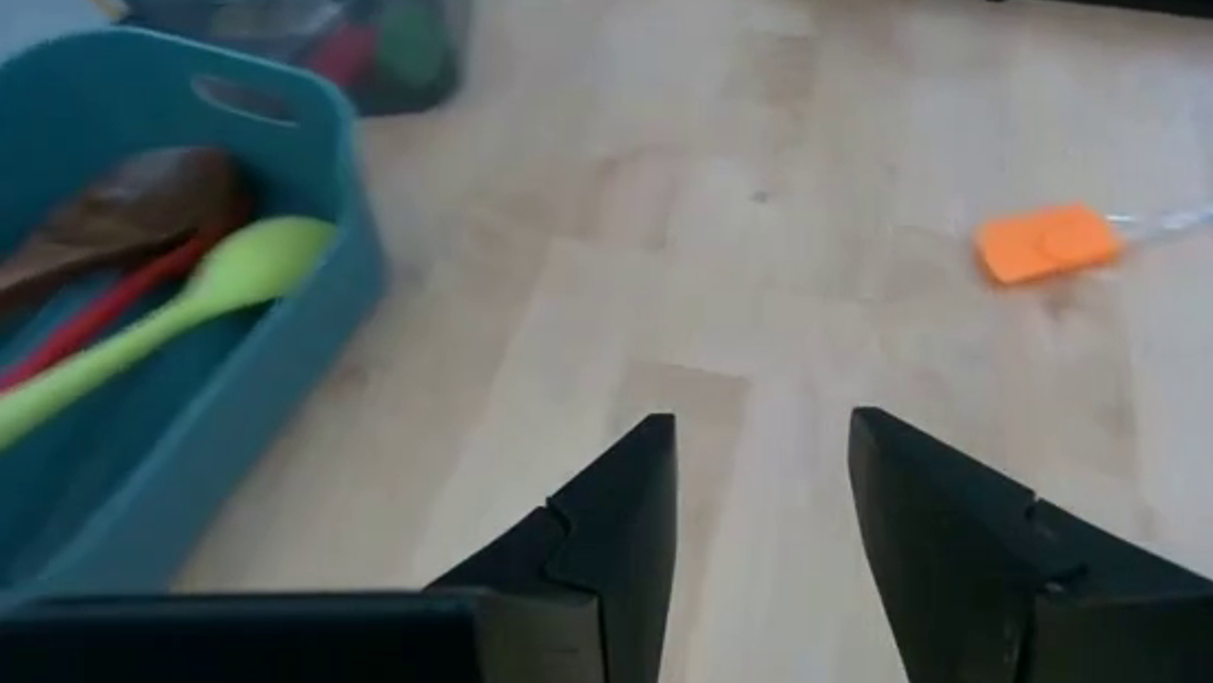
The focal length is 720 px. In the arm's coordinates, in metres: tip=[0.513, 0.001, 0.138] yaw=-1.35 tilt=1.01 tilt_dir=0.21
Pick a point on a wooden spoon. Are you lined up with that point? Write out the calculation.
Wooden spoon: at (166, 191)
Where the gripper would land if lowered vertically: (718, 650)
Error right in the image ≈ -0.216 m
Error up in the image ≈ 0.156 m
Image right, in the arm's axes = (cos(yaw), sin(yaw)) = (cos(-1.35), sin(-1.35)) = (0.219, -0.976)
Image up, in the arm's axes = (-sin(yaw), cos(yaw)) = (0.976, 0.219)
Move = error right × image right + error up × image up = -0.216 × (0.219, -0.976) + 0.156 × (0.976, 0.219) = (0.105, 0.245) m
New position = tip + move = (0.513, 0.001) + (0.105, 0.245) = (0.618, 0.246) m
Length of the move = √(0.105² + 0.245²) = 0.267 m
Lined up (within 0.02 m)? 0.267 ≥ 0.02, so no
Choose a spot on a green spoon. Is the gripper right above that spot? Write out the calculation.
Green spoon: at (259, 261)
Where the gripper would land if lowered vertically: (718, 650)
Error right in the image ≈ -0.172 m
Error up in the image ≈ 0.127 m
Image right, in the arm's axes = (cos(yaw), sin(yaw)) = (cos(-1.35), sin(-1.35)) = (0.219, -0.976)
Image up, in the arm's axes = (-sin(yaw), cos(yaw)) = (0.976, 0.219)
Move = error right × image right + error up × image up = -0.172 × (0.219, -0.976) + 0.127 × (0.976, 0.219) = (0.086, 0.196) m
New position = tip + move = (0.513, 0.001) + (0.086, 0.196) = (0.599, 0.197) m
Length of the move = √(0.086² + 0.196²) = 0.214 m
Lined up (within 0.02 m)? 0.214 ≥ 0.02, so no
